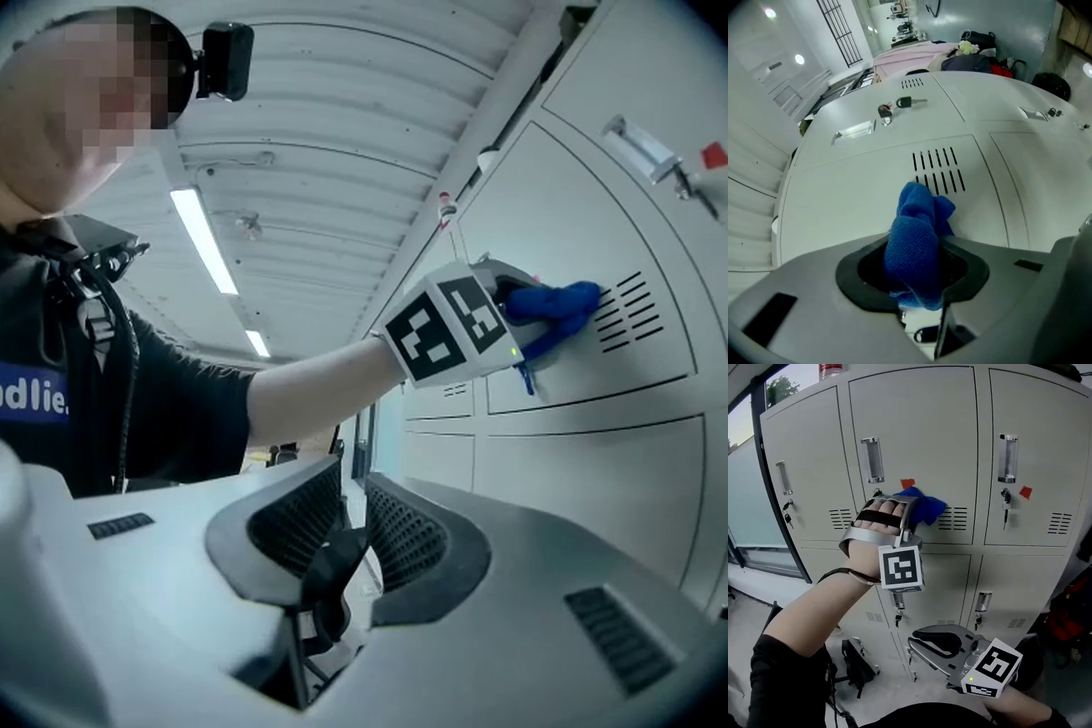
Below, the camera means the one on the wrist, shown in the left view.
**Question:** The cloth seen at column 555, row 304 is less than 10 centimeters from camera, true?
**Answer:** nope

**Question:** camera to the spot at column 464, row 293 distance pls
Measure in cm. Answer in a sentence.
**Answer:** The distance between the lens and the spot at column 464, row 293 is 13.3 centimeters.

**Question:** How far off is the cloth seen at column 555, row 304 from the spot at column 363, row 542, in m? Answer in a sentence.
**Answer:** Measured in 3D, the distance from the spot at column 363, row 542 to the cloth seen at column 555, row 304 is 0.909 meters.

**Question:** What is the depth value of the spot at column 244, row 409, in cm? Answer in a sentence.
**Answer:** The camera sees the spot at column 244, row 409 at a depth of 23.5 centimeters.

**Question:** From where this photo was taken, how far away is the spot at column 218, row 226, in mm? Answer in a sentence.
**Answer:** From where the picture was taken, the spot at column 218, row 226 is about 1482 millimeters away.

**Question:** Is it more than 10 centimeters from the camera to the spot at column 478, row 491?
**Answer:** yep

